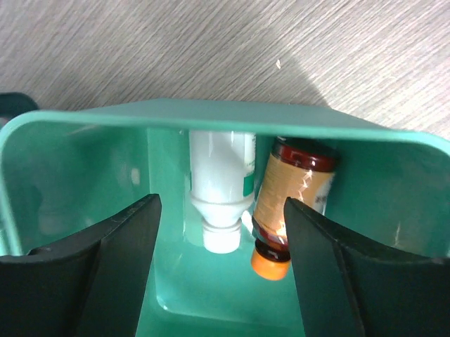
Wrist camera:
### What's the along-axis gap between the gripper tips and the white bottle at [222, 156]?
Close to 0.030 m.

